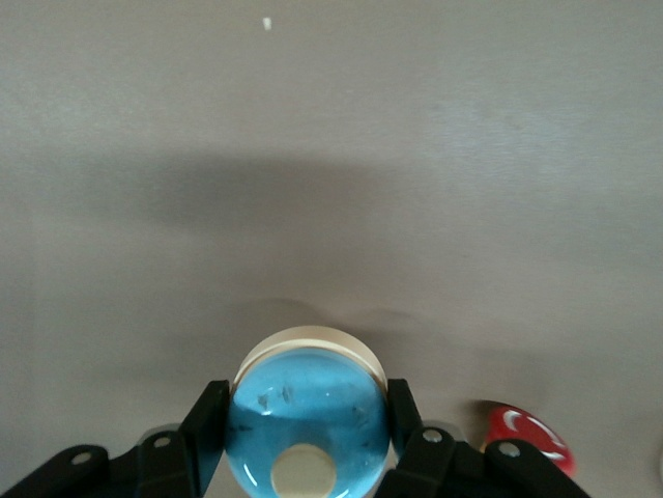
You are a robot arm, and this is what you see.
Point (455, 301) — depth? 7.5 inches
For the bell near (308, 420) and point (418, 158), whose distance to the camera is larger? point (418, 158)
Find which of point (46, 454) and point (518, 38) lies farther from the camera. point (46, 454)
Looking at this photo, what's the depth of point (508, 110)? 6.7 inches
